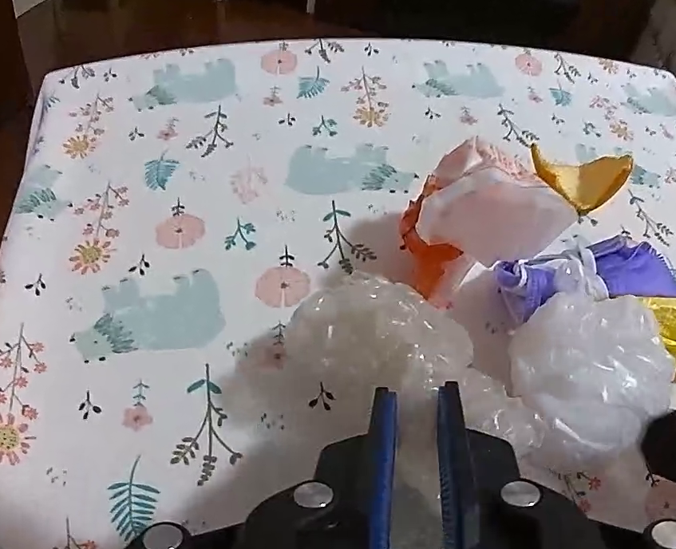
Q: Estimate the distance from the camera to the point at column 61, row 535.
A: 14.1 cm.
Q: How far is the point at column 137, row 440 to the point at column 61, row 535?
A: 4.9 cm.
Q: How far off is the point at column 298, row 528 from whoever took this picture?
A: 7.1 cm.
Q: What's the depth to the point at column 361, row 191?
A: 25.0 cm.
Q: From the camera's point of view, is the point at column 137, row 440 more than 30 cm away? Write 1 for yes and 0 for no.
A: 0
